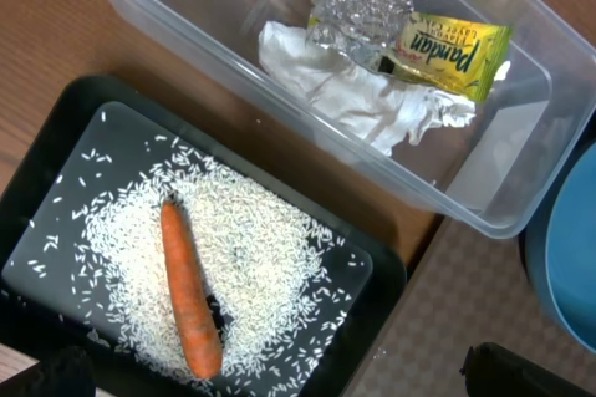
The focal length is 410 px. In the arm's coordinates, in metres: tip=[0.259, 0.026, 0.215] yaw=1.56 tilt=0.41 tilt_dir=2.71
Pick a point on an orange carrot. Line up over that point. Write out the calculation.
Orange carrot: at (200, 341)
Where the gripper would land: (223, 244)
Gap right in the image ≈ -0.017 m
Gap up in the image ≈ -0.067 m
Image right, in the arm's axes = (cos(yaw), sin(yaw)) = (cos(1.56), sin(1.56)) = (0.011, 1.000)
Image up, in the arm's axes = (-sin(yaw), cos(yaw)) = (-1.000, 0.011)
Move = gap right × image right + gap up × image up = -0.017 × (0.011, 1.000) + (-0.067) × (-1.000, 0.011) = (0.067, -0.018) m
New position = tip + move = (0.259, 0.026) + (0.067, -0.018) = (0.326, 0.008) m
Length of the move = √(0.067² + (-0.018)²) = 0.069 m
Lined up before moving (within 0.02 m)? 0.069 ≥ 0.02, so no
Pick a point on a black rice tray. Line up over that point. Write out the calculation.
Black rice tray: at (37, 290)
Where the gripper would land: (223, 244)
Gap right in the image ≈ -0.136 m
Gap up in the image ≈ -0.033 m
Image right, in the arm's axes = (cos(yaw), sin(yaw)) = (cos(1.56), sin(1.56)) = (0.011, 1.000)
Image up, in the arm's axes = (-sin(yaw), cos(yaw)) = (-1.000, 0.011)
Move = gap right × image right + gap up × image up = -0.136 × (0.011, 1.000) + (-0.033) × (-1.000, 0.011) = (0.032, -0.136) m
New position = tip + move = (0.259, 0.026) + (0.032, -0.136) = (0.291, -0.110) m
Length of the move = √(0.032² + (-0.136)²) = 0.140 m
Lined up before moving (within 0.02 m)? 0.140 ≥ 0.02, so no
